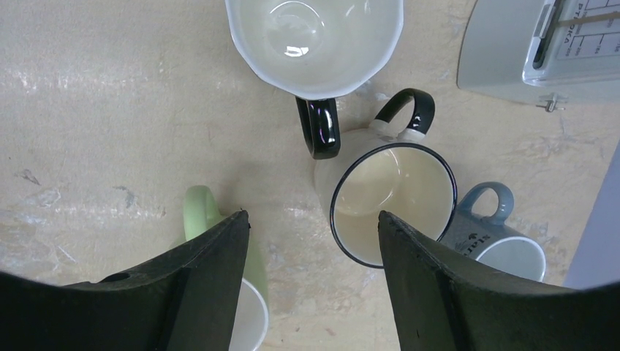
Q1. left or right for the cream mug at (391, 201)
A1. Right.

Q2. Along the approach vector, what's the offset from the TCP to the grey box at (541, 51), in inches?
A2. Approx. 5.1 inches.

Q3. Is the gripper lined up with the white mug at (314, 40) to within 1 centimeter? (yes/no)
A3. No.

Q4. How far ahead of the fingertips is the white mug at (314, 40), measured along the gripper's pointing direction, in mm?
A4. Approx. 167 millimeters.

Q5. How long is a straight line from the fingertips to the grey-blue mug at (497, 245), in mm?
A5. Approx. 162 millimeters.

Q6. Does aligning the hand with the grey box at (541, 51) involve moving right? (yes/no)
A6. Yes.

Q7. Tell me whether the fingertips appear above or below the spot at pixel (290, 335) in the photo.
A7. Above.

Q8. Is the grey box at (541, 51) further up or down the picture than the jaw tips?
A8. Up.

